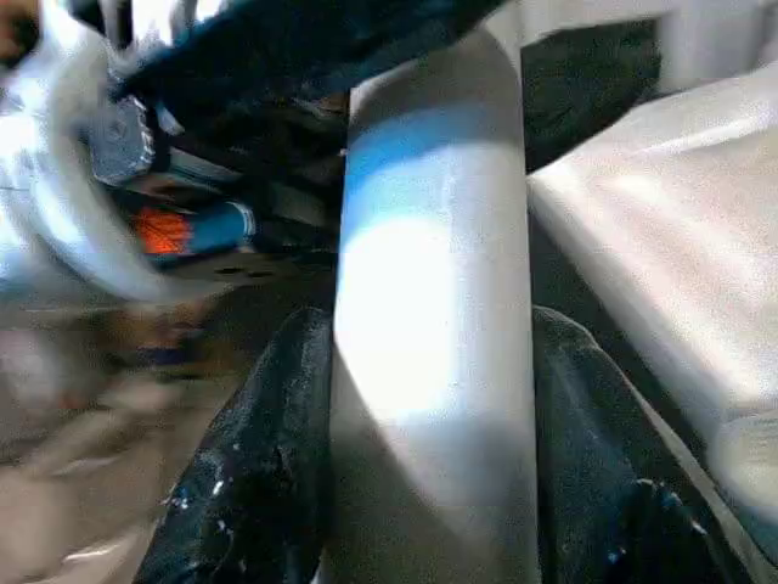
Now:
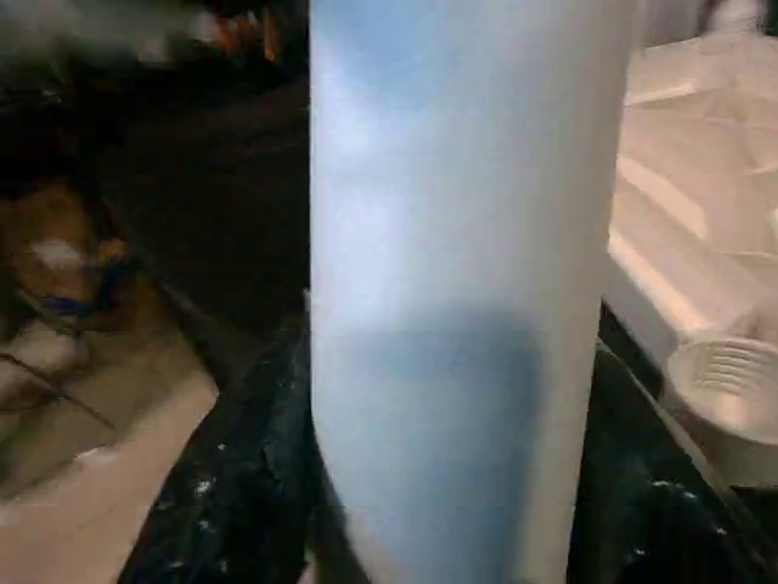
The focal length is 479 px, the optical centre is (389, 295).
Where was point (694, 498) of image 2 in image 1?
on the gripper
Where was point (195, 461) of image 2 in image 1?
on the gripper
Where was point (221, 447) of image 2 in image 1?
on the gripper
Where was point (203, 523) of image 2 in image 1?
on the gripper
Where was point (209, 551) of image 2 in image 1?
on the gripper
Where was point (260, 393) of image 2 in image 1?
on the gripper
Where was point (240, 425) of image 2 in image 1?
on the gripper
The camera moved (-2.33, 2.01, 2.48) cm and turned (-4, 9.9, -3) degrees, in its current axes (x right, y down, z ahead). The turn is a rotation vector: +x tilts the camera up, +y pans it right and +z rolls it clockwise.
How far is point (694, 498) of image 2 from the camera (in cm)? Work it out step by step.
Match in image 1: it moves with the camera, so can't triangulate
Depth ≈ 5.7 cm
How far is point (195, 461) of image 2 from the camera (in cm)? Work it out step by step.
Match in image 1: it moves with the camera, so can't triangulate
Depth ≈ 6.1 cm
